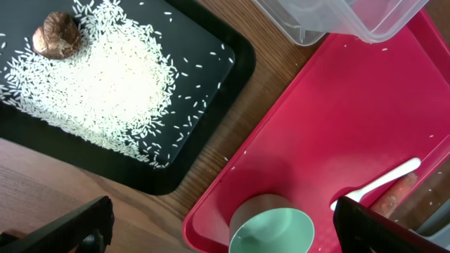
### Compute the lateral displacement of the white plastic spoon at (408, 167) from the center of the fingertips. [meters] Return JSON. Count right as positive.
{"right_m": 0.290}

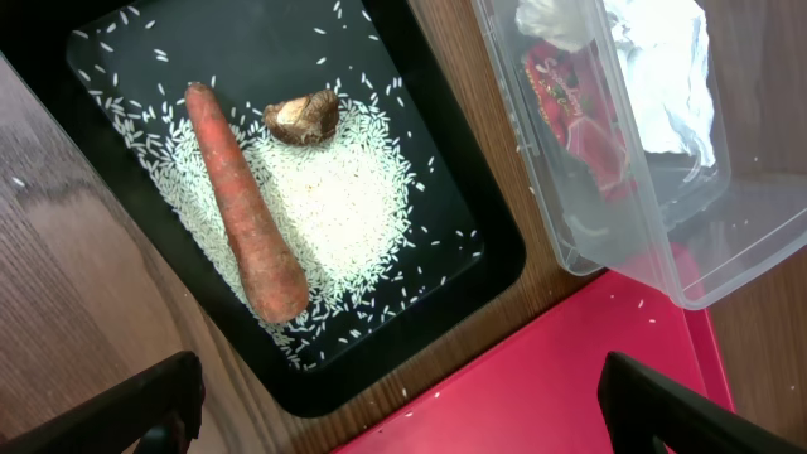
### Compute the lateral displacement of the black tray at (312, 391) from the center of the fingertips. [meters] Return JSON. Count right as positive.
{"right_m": -0.060}

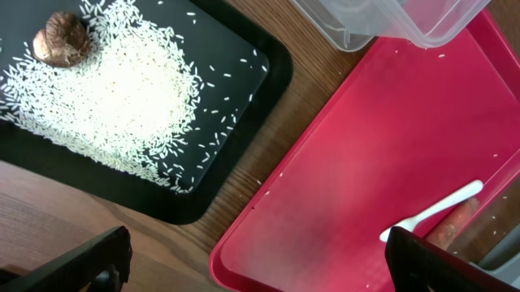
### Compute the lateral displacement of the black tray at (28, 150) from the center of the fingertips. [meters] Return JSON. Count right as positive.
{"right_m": -0.195}

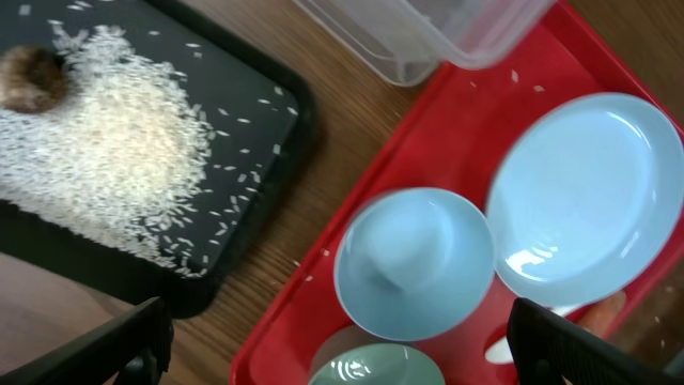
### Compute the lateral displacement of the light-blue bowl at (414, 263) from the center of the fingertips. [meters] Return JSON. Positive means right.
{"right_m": 0.061}

